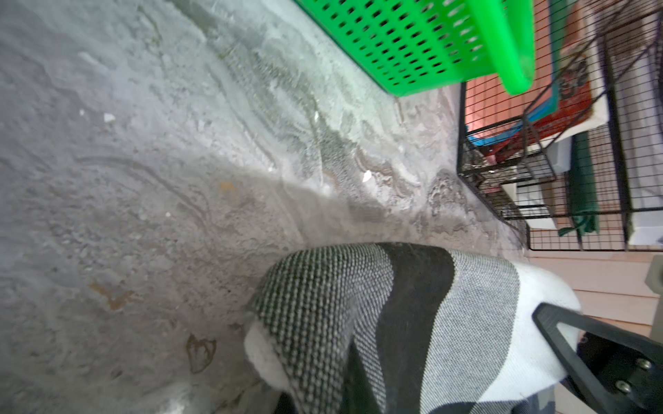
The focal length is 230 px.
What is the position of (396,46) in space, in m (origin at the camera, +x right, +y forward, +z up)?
(0.048, 0.157, 0.105)

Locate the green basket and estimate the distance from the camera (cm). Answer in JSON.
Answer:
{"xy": [412, 46], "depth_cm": 15.4}

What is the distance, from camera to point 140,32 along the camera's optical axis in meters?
0.102

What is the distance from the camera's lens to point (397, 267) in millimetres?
127

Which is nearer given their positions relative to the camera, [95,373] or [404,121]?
[95,373]

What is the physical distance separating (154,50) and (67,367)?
0.122 m

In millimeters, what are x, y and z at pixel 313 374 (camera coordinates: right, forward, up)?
(-4, 67, -44)

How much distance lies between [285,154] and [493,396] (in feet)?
0.808

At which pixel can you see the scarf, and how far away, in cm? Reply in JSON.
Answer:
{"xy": [412, 322], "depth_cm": 13.9}

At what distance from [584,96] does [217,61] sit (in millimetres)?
442

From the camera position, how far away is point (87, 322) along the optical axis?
3.35 inches

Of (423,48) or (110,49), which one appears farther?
(423,48)

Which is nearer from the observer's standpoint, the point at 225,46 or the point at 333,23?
the point at 225,46

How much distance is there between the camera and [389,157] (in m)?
0.214

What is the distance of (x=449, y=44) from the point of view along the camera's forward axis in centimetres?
14.6

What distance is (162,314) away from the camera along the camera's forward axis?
9.9cm

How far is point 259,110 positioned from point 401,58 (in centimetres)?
10.8

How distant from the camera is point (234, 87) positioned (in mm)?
127

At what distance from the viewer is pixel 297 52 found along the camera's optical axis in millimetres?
155
